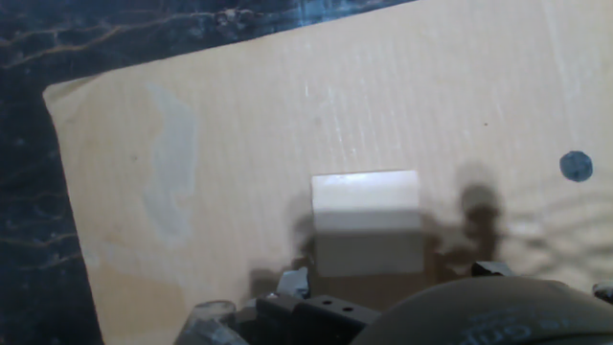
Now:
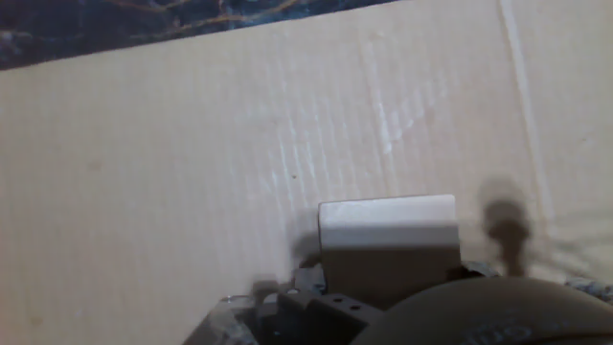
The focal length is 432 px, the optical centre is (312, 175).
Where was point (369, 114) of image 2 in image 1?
[550, 66]
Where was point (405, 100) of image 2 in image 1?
[583, 52]
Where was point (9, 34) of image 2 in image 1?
[232, 12]
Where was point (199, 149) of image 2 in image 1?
[401, 103]
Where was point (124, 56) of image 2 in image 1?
[334, 26]
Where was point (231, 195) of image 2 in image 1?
[430, 142]
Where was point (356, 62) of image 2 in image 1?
[538, 21]
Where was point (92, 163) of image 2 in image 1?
[312, 119]
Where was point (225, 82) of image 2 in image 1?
[422, 45]
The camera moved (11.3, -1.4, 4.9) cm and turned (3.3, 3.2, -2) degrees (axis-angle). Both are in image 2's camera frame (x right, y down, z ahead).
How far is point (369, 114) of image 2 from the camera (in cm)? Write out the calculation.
In image 1: (550, 66)
Lens distortion: small
Without the rotation = (550, 66) rotated by (-3.3, -3.2, 2) degrees = (520, 102)
Shift in x = 520 - 369 = 151 px
Pixels from centre = 520 - 312 = 208 px
Depth = (focal length * move right - pixels from centre * move ahead) / shift = (432 * 11.3 - 208 * 4.9) / 151 = (4881.6 - 1019.2) / 151 = 3862.4 / 151 = 25.6 cm
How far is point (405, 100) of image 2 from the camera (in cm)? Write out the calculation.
In image 1: (583, 52)
Lens distortion: small
Without the rotation = (583, 52) rotated by (-3.3, -3.2, 2) degrees = (551, 91)
Shift in x = 551 - 405 = 146 px
Pixels from centre = 551 - 312 = 239 px
Depth = (focal length * move right - pixels from centre * move ahead) / shift = (432 * 11.3 - 239 * 4.9) / 146 = (4881.6 - 1171.1) / 146 = 3710.5 / 146 = 25.4 cm
